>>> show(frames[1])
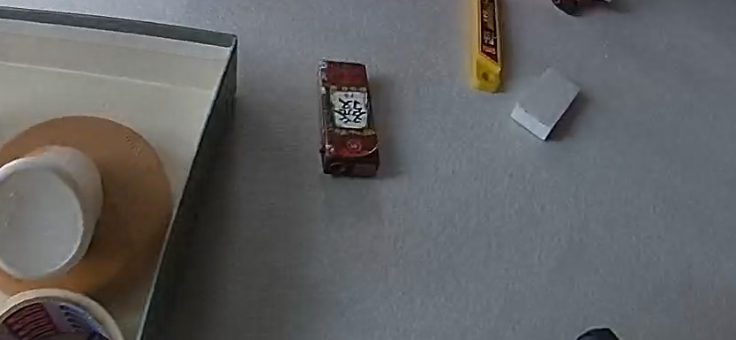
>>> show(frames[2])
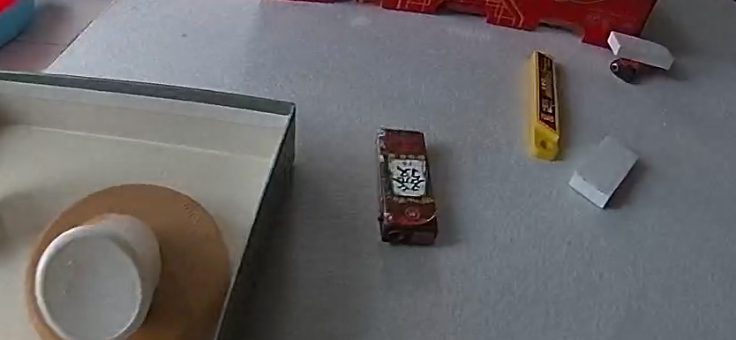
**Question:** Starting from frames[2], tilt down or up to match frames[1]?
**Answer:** down

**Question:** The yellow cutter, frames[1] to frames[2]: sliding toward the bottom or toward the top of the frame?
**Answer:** toward the bottom

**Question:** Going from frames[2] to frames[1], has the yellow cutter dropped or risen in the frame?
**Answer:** risen

